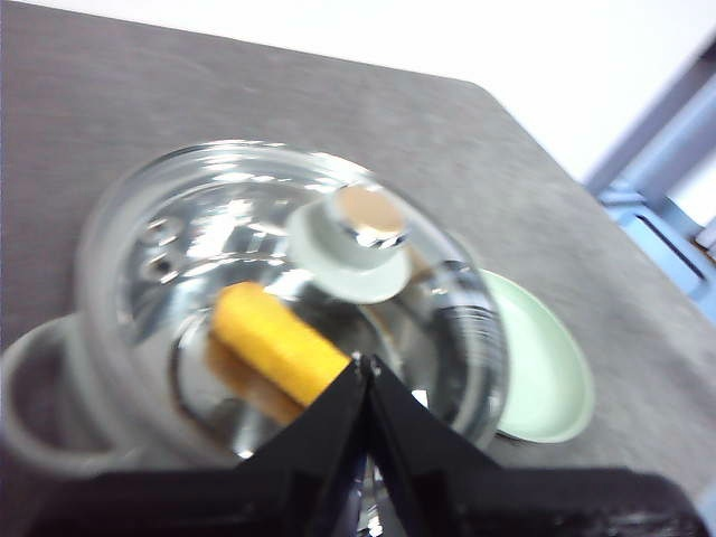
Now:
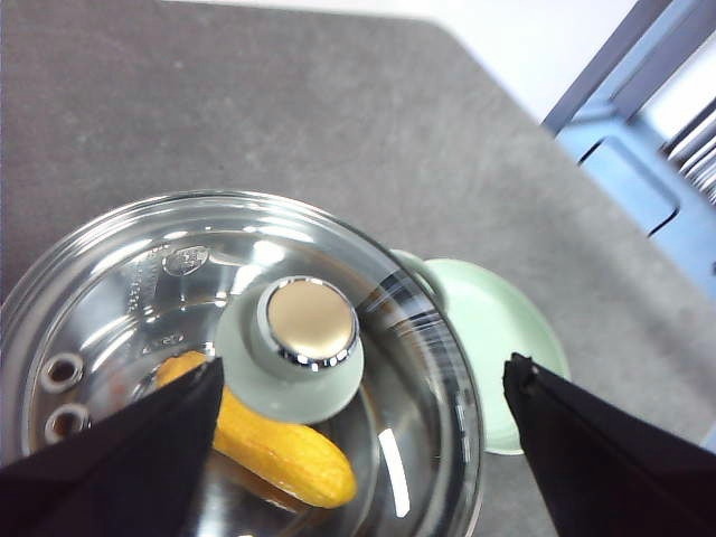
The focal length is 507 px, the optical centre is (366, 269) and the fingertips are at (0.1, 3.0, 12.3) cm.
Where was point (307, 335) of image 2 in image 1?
[365, 222]
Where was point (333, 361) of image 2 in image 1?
[384, 245]
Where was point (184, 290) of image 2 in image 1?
[250, 248]
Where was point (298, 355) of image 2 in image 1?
[357, 234]
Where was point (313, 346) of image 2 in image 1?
[371, 227]
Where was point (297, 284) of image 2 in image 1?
[359, 191]
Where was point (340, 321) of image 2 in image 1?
[392, 218]
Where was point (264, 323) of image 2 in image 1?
[332, 214]
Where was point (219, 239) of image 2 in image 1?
[291, 196]
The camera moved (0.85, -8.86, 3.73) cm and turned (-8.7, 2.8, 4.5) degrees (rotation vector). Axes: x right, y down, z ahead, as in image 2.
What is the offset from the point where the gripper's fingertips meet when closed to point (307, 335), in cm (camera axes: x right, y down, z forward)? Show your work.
Match in image 1: (365, 222)
Lens distortion: small
Corrected for the turn = (365, 222) rotated by (8.7, -2.8, -4.5) degrees = (333, 144)
Disparity in y = 144 − 335 = -191 px
Pixels from centre = 144 − 269 = -125 px
Depth = (focal length × move down − pixels from centre × move ahead) / disparity = (507 × (-8.86) − (-125) × 3.73) / (-191) = (-4492.02 − (-466.25)) / (-191) = -4025.77 / (-191) = 21.1 cm
Right of the camera = (x − centre x) × depth / focal length = (307 − 366) × 21.1 / 507 = -2.5 cm
Down from the camera = (y − centre y) × depth / focal length = (335 − 269) × 21.1 / 507 = 2.7 cm
Offset = (right, down, depth) − fingertips = (-2.5, 2.7, 21.1) − (0.1, 3.0, 12.3) = (-2.6, -0.3, 8.8) cm
Would the fingertips close on that exact spot? no
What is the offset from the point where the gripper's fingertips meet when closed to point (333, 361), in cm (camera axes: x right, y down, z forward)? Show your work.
Match in image 1: (384, 245)
Lens distortion: small
Corrected for the turn = (384, 245) rotated by (8.7, -2.8, -4.5) degrees = (354, 166)
Disparity in y = 166 − 361 = -195 px
Pixels from centre = 166 − 269 = -103 px
Depth = (focal length × move down − pixels from centre × move ahead) / disparity = (507 × (-8.86) − (-103) × 3.73) / (-195) = (-4492.02 − (-384.19)) / (-195) = -4107.83 / (-195) = 21.1 cm
Right of the camera = (x − centre x) × depth / focal length = (333 − 366) × 21.1 / 507 = -1.4 cm
Down from the camera = (y − centre y) × depth / focal length = (361 − 269) × 21.1 / 507 = 3.8 cm
Offset = (right, down, depth) − fingertips = (-1.4, 3.8, 21.1) − (0.1, 3.0, 12.3) = (-1.5, 0.8, 8.8) cm
Would the fingertips close on that exact spot? no
